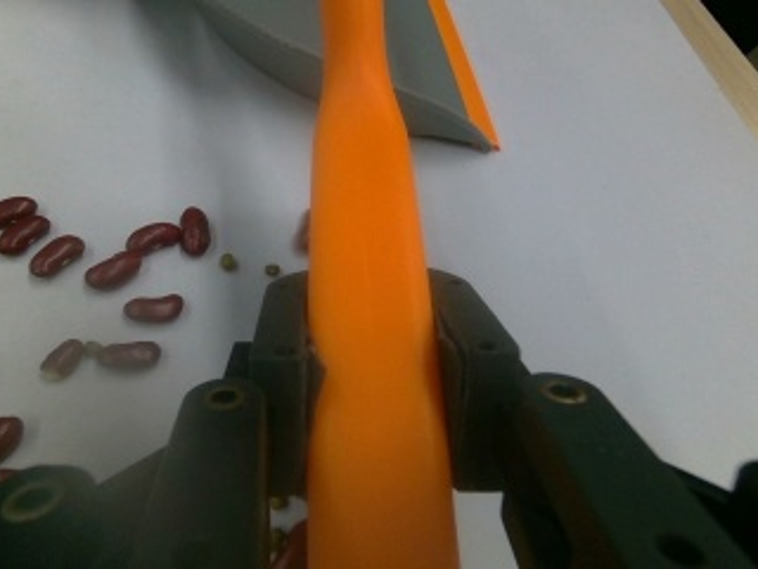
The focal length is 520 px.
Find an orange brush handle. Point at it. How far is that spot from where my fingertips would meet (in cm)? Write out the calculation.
Where the fingertips would meet: at (359, 313), depth ~ 11.2 cm
Orange brush handle: at (380, 482), depth ~ 7.2 cm
Ahead = object depth - fingertip depth = 7.2 - 11.2 = -4.0 cm
Right of the fingertips ~ 0.0 cm
Down from the fingertips ~ 2.1 cm
Total distance = sqrt(ahead**2 + right**2 + down**2) = sqrt((-4.0)**2 + 0.0**2 + 2.1**2) = 4.5 cm
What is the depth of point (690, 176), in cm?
24.8
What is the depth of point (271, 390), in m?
0.075
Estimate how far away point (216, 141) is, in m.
0.187
